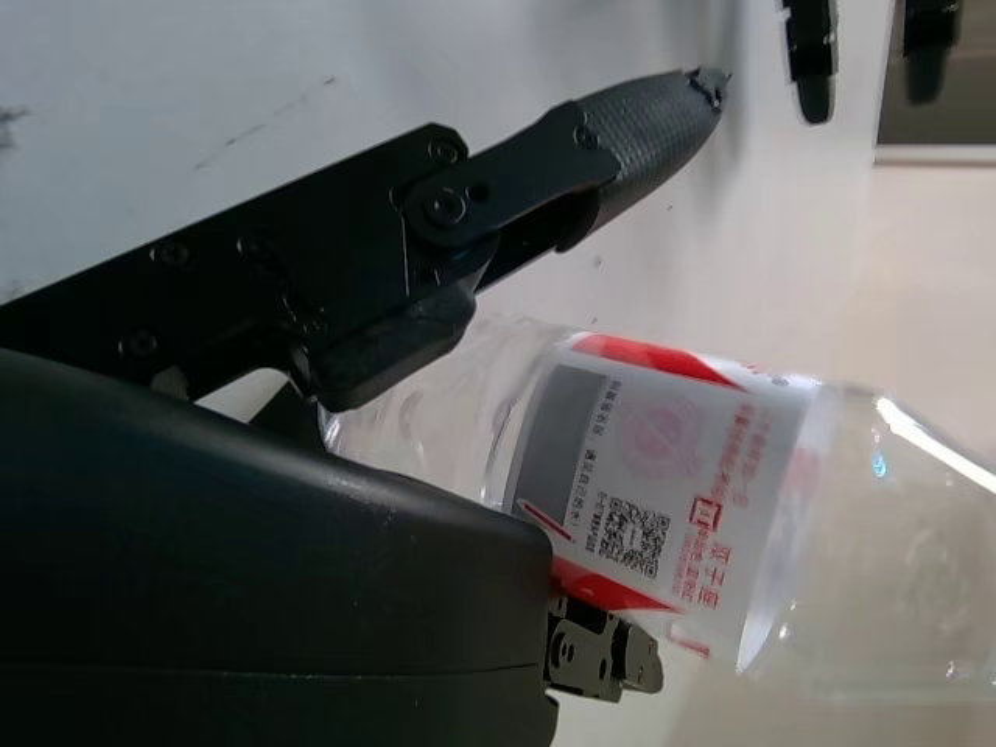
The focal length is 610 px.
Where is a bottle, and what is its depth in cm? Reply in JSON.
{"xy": [783, 525], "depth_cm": 11.6}
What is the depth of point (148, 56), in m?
0.108
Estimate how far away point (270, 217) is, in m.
0.071
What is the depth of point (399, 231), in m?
0.075
